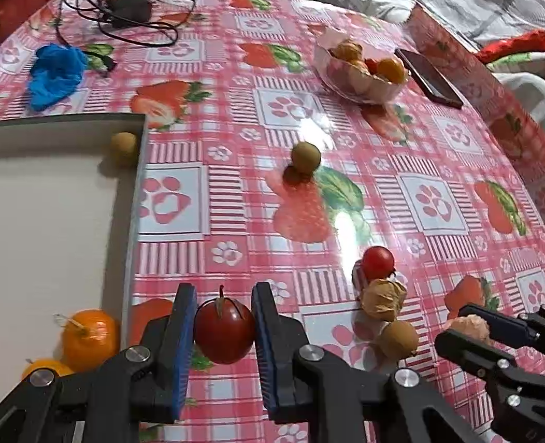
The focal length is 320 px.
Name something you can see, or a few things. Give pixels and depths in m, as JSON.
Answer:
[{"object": "phone", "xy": [430, 77], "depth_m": 0.452}, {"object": "blue cloth", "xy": [57, 75], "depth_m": 0.273}, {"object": "small red apple", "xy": [224, 332], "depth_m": 0.101}, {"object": "small brown fruit", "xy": [124, 148], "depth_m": 0.216}]

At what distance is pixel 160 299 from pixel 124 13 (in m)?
0.426

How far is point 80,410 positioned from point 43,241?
0.549ft

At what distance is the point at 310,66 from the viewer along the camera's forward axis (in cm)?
38.6

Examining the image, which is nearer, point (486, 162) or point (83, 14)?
point (486, 162)

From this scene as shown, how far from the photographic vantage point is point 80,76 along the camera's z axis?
0.272m

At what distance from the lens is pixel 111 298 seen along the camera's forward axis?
6.73 inches

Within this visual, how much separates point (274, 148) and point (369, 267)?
0.132 meters

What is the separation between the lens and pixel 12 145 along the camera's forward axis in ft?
0.674

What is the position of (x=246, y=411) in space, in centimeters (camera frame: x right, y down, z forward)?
(-1.1, 10.6, 15.6)

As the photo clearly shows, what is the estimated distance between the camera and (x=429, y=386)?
0.220ft

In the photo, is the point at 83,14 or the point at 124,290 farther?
the point at 83,14

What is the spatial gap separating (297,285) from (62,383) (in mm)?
161

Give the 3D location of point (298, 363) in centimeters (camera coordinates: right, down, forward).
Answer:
(0.8, 3.7, 7.8)

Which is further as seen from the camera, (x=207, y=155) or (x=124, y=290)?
(x=207, y=155)

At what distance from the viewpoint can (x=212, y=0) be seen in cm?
49.0

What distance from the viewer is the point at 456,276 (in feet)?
0.787

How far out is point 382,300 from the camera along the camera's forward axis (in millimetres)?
193
